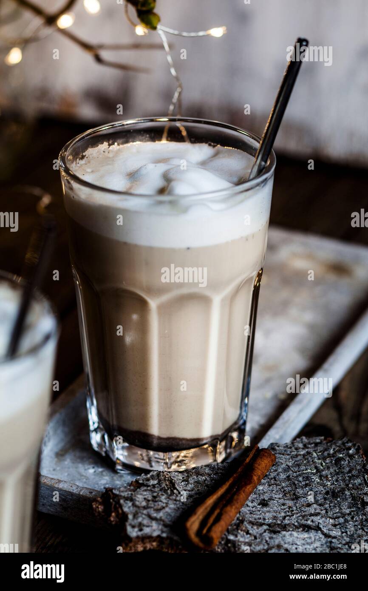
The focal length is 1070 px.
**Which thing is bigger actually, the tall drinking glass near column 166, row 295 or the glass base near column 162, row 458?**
The tall drinking glass.

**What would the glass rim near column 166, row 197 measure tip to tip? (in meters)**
0.086 metres.

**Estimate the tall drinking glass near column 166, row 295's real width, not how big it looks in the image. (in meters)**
0.076 metres.

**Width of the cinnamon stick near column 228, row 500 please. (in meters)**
0.012 metres.

